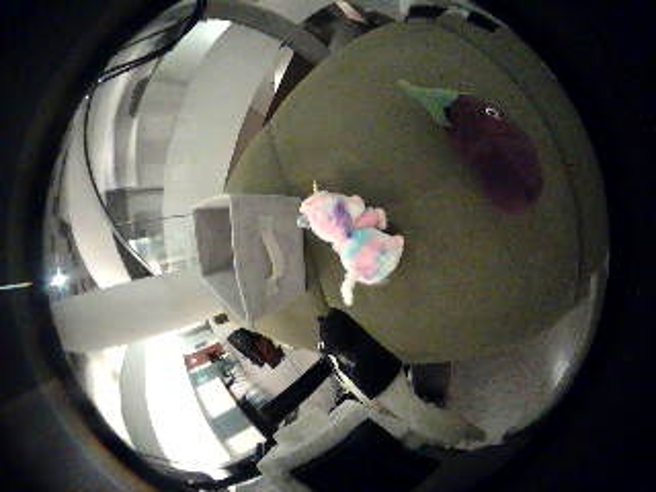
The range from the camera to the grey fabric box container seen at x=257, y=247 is 10.0 in.
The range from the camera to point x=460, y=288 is 7.0 in.
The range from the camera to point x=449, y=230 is 7.1 in.
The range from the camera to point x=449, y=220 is 7.0 in.
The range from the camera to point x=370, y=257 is 6.5 in.
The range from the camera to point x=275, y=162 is 14.9 in.
